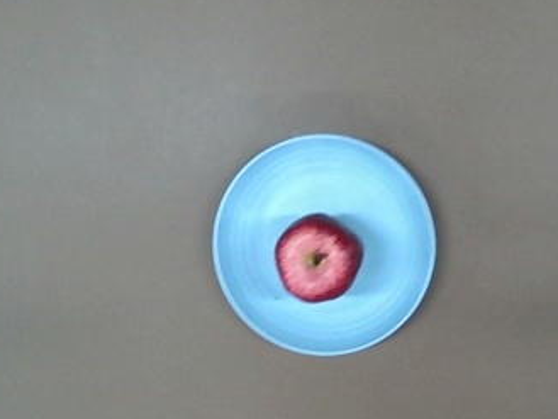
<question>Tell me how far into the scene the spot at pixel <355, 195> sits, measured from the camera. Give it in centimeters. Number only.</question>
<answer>59</answer>
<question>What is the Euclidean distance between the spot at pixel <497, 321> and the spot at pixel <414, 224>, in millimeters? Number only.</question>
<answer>121</answer>
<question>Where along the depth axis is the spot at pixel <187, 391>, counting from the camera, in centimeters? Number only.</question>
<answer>65</answer>
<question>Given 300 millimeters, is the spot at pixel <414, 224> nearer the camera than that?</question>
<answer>no</answer>
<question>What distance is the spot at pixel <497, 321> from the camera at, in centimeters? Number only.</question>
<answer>59</answer>
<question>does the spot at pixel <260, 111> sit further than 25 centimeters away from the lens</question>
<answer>yes</answer>
